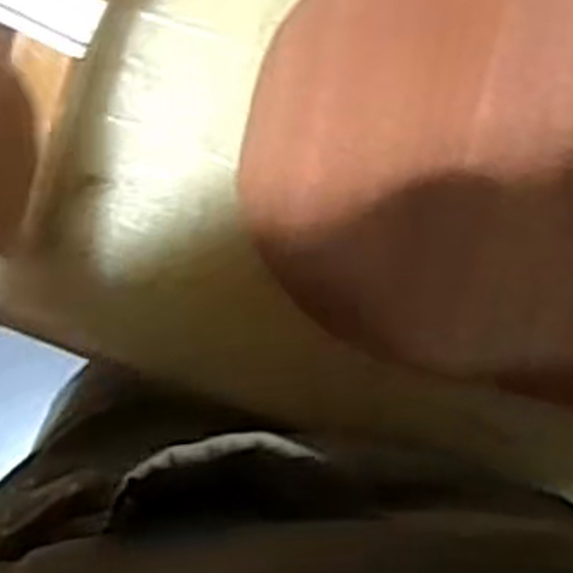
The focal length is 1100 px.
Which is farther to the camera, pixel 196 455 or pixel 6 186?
pixel 6 186

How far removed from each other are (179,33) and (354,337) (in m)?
0.178

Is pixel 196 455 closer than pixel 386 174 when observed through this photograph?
Yes

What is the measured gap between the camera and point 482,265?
0.506m

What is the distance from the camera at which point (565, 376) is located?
507mm

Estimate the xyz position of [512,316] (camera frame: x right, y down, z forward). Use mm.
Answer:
(99, 13, 506)

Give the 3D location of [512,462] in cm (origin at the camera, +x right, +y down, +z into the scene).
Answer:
(10.7, 8.4, 55.1)

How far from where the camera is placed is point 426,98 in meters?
0.497

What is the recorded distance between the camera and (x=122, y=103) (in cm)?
55.2

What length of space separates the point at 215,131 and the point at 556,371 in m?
0.198

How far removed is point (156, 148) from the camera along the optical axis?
1.812 feet

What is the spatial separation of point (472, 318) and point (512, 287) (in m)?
0.022

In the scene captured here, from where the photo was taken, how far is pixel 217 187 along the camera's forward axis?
553 mm

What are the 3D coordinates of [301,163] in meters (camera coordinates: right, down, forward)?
(0.006, -0.055, 0.498)

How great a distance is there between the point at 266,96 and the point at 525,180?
121 millimetres

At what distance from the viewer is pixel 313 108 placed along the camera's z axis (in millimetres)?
495

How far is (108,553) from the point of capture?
11.57 inches

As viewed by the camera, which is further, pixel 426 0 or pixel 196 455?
pixel 426 0

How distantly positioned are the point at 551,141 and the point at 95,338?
24.3cm

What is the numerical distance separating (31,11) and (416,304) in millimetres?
219

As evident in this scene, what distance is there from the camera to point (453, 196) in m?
0.503
